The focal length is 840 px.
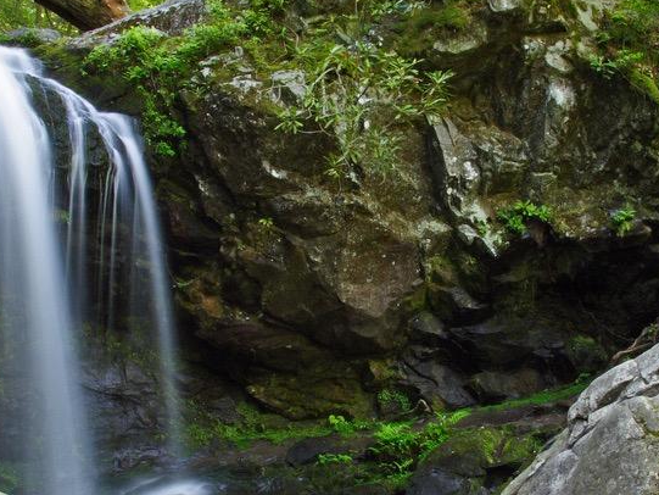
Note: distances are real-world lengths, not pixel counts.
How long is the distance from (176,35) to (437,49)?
3614 mm

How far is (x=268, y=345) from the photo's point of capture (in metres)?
11.4

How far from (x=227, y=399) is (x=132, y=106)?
13.4ft

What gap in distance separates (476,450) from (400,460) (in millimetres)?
1287

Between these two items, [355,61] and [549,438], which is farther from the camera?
[355,61]

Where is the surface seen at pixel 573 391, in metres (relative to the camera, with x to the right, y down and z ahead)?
(3.17, 1.87, 10.64)

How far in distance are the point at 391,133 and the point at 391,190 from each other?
742 mm

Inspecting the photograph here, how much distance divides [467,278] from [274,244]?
2.70m

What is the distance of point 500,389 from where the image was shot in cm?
1144

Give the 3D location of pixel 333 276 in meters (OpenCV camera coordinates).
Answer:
(0.07, 0.38, 10.95)

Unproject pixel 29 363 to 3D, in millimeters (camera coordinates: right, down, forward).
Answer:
(-3739, 1478, 10710)

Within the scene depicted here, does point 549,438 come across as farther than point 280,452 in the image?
No

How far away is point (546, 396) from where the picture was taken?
10666 mm

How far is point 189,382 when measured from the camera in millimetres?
11628

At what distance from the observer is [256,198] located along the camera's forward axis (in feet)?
35.6

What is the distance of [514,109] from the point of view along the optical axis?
11556mm

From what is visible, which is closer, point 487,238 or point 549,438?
point 549,438

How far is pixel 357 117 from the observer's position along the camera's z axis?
10.6m

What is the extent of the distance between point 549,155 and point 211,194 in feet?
15.0

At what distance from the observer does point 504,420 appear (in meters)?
10.1

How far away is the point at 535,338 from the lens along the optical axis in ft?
38.4
